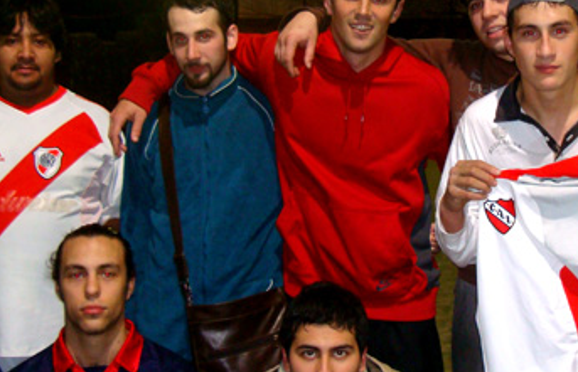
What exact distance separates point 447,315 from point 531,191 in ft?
10.8

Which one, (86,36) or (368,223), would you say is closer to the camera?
(368,223)

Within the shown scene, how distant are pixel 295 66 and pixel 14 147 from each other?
106 cm

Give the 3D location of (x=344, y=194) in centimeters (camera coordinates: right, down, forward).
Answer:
(20, 3, 303)

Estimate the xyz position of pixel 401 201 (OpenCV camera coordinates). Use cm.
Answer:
(41, 6, 307)

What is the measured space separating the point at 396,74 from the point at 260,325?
1.05 metres

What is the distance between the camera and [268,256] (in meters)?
3.17

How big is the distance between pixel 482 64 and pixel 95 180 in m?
1.51

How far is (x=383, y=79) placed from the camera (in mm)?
3059

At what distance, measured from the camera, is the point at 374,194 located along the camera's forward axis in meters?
3.07

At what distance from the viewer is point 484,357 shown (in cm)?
268

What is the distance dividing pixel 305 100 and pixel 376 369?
1.00 m

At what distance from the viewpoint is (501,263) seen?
2.68 meters

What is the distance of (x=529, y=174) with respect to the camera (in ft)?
8.53

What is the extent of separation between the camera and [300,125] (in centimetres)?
309

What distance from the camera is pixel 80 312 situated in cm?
270

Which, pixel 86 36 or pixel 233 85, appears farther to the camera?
pixel 86 36

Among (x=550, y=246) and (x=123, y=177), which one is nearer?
(x=550, y=246)

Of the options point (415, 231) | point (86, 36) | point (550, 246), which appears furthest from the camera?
point (86, 36)

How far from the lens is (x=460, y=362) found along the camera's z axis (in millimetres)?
2875

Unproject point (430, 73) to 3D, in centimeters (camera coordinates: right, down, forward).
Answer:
(52, -41, 309)

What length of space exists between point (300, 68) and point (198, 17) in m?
0.41

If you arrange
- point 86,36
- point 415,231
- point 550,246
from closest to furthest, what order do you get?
point 550,246 → point 415,231 → point 86,36
